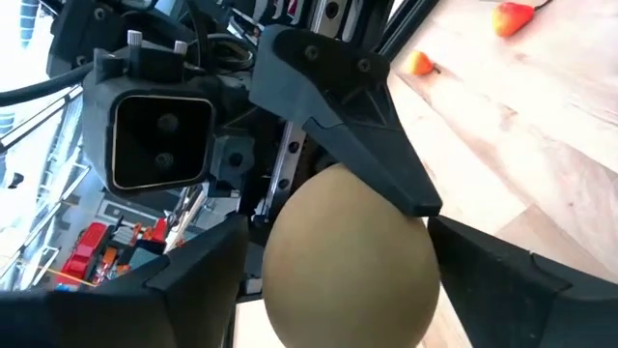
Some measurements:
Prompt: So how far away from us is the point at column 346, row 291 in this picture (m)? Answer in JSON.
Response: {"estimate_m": 0.081}

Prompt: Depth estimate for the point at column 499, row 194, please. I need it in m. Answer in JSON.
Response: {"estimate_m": 0.261}

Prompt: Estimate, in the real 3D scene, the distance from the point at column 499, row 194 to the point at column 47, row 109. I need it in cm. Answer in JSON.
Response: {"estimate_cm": 529.3}

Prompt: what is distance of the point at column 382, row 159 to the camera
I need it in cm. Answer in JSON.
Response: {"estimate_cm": 9.4}

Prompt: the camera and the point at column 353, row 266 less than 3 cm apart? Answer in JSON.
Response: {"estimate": false}

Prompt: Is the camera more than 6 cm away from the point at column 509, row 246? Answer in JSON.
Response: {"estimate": true}

